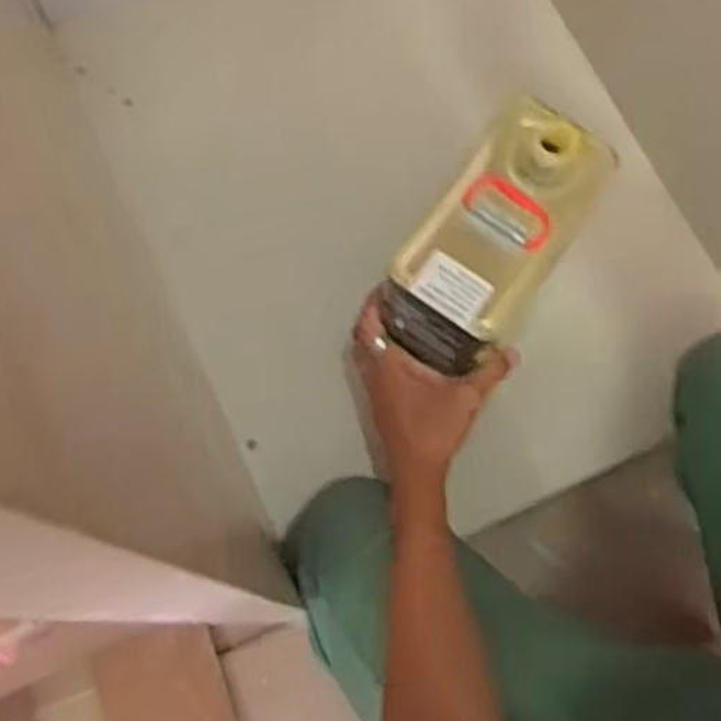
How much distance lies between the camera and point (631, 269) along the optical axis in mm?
846

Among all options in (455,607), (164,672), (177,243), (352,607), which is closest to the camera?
(455,607)

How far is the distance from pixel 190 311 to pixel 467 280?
505mm

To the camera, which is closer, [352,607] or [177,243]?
[352,607]

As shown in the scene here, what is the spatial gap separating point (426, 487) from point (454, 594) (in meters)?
0.085

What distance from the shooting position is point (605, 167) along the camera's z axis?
636 millimetres

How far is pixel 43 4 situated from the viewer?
89.3 cm

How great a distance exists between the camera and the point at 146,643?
836mm

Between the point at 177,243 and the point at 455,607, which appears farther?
the point at 177,243

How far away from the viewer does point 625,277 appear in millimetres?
844

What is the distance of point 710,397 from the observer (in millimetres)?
718

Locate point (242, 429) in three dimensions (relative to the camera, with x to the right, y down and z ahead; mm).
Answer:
(-136, 79, 1052)

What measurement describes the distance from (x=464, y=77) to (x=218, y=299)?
37.0 cm

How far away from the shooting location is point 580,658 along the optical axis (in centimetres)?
58.9

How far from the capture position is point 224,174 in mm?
1040

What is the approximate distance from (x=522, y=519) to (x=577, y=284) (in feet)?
0.770

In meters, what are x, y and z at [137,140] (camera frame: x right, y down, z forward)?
(-0.232, -0.229, 0.963)

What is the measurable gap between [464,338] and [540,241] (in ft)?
0.271

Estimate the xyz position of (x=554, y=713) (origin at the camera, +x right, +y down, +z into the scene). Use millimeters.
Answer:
(120, 218, 565)

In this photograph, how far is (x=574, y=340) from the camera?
0.831 metres

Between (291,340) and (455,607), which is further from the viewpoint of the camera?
(291,340)

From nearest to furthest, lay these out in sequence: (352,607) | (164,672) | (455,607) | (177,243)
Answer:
1. (455,607)
2. (352,607)
3. (164,672)
4. (177,243)

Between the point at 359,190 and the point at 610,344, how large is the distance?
379mm
